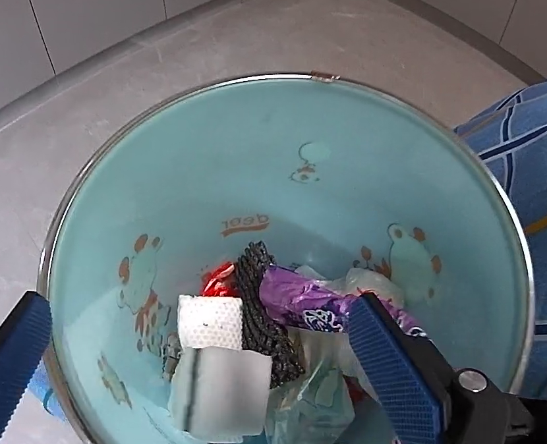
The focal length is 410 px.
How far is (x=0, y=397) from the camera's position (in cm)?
6.8

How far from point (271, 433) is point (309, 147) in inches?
7.73

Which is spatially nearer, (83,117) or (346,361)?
(346,361)

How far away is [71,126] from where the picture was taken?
96.6cm

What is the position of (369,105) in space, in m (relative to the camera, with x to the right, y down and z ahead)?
(0.056, -0.065, 0.221)

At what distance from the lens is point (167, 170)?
8.75 inches

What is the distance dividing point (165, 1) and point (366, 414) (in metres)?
1.204

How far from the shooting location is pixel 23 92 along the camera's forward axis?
902 millimetres

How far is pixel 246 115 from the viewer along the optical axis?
0.228 m

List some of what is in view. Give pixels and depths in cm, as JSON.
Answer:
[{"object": "teal basin", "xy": [330, 151], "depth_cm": 25.6}, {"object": "white sponge", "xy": [221, 391], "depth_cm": 20.0}]

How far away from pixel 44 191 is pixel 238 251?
73.5 centimetres

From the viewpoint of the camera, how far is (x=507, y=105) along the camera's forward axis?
0.356m

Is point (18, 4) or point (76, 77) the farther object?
point (76, 77)

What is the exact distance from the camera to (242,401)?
0.676 ft

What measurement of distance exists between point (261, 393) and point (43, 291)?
132 mm

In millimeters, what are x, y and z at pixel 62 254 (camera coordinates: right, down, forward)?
(-87, 15, 152)

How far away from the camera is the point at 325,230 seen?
12.36 inches

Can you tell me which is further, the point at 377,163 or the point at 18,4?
the point at 18,4
